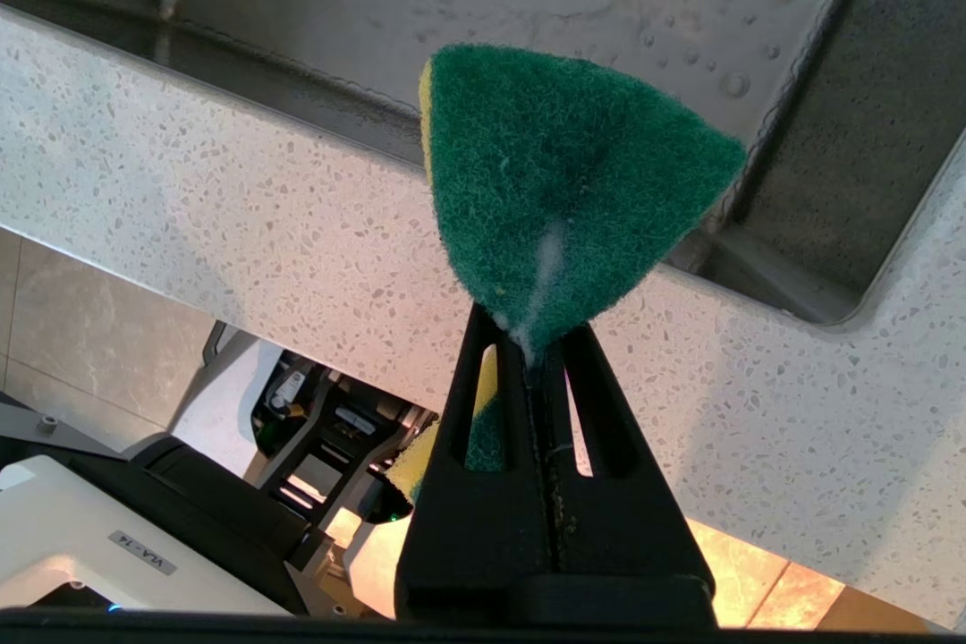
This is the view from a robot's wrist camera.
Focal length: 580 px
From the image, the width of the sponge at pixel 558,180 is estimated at 5.0 centimetres.
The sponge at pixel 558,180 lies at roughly 9.9 centimetres from the camera.
